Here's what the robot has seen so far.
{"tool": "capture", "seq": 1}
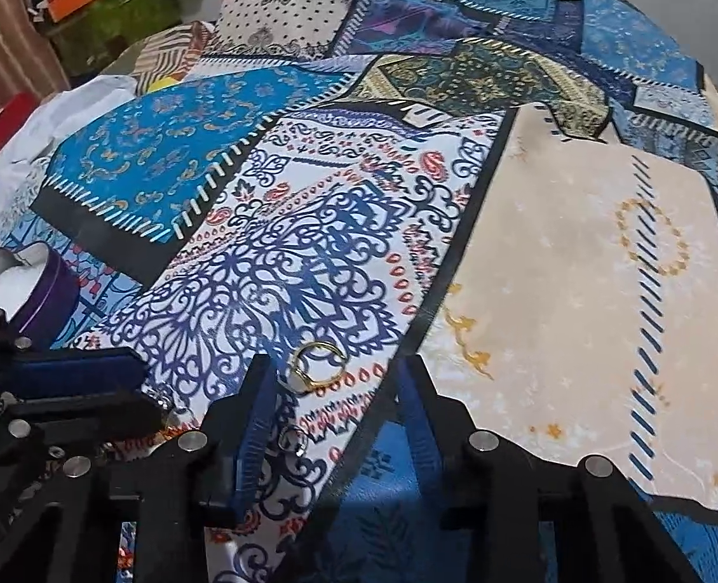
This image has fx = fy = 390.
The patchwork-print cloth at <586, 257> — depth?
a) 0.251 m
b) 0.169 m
b

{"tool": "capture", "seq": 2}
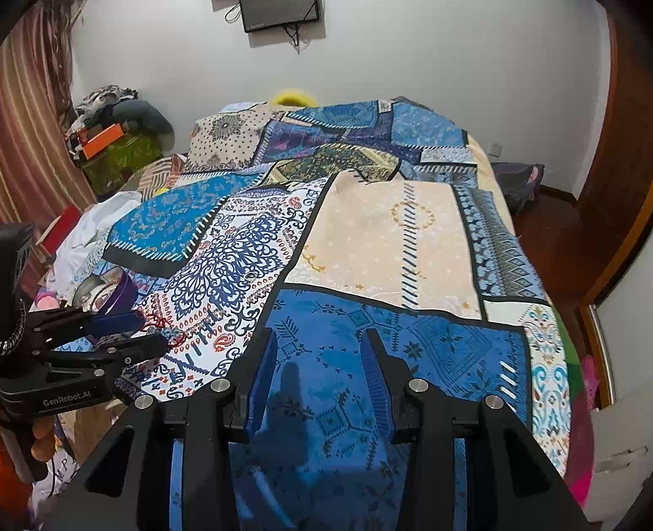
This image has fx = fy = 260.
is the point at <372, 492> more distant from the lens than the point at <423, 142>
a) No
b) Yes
a

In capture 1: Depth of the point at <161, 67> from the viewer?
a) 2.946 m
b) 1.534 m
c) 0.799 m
c

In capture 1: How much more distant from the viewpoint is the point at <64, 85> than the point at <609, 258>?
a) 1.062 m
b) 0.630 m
a

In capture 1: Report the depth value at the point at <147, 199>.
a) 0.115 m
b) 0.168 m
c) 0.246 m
c

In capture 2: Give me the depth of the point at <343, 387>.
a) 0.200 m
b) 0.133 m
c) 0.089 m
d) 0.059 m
b

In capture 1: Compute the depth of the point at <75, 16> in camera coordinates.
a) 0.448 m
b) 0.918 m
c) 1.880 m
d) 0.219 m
b

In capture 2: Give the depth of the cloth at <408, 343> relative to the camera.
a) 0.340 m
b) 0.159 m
b

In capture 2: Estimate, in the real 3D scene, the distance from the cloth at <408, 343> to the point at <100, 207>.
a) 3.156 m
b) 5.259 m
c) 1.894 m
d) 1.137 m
d

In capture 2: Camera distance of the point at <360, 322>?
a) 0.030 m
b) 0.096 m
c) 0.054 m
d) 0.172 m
d

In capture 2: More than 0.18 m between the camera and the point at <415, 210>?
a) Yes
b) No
a

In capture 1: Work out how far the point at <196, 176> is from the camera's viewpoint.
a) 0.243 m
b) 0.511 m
a

